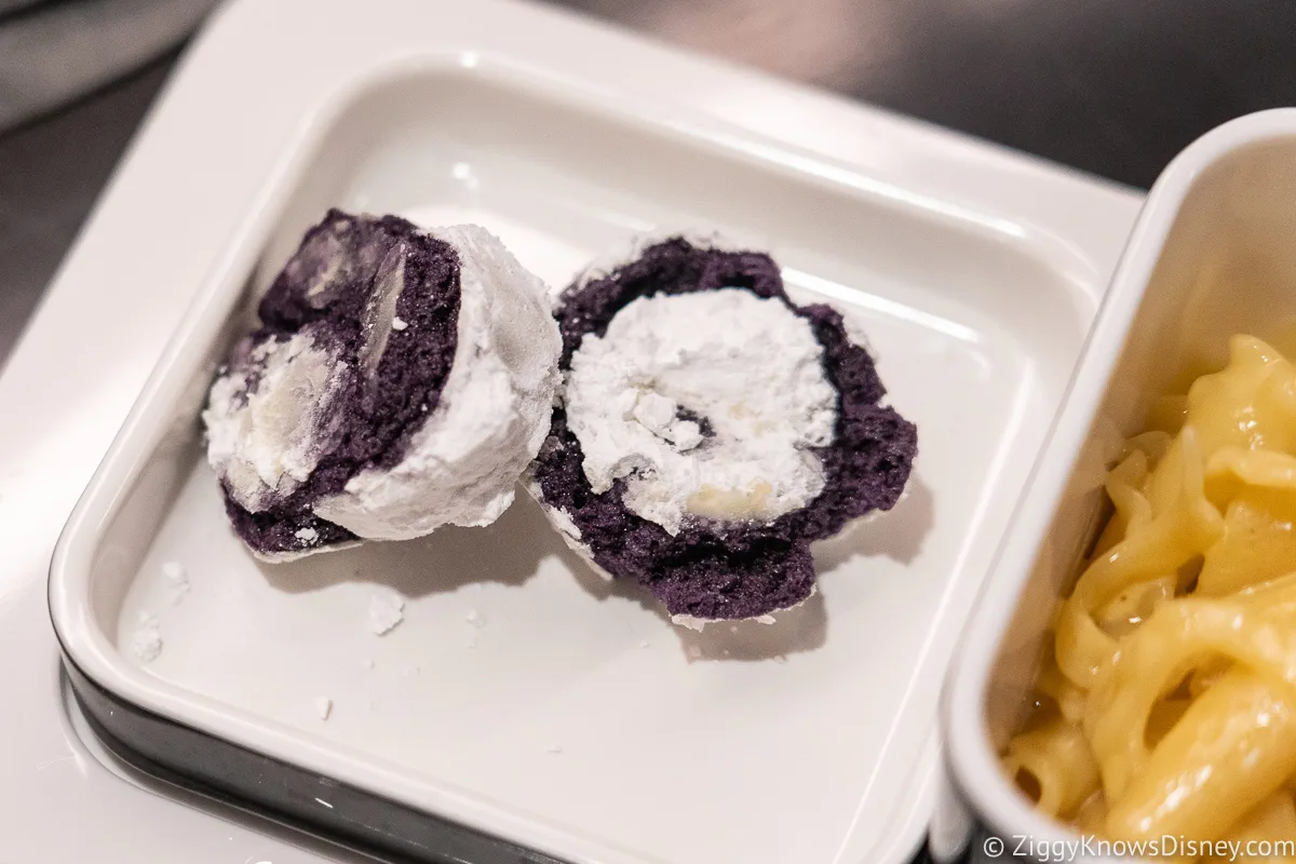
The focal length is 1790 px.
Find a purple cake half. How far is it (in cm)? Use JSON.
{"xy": [712, 432], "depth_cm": 21.5}
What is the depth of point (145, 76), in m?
0.28
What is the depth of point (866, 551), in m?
0.23
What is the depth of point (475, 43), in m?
0.24
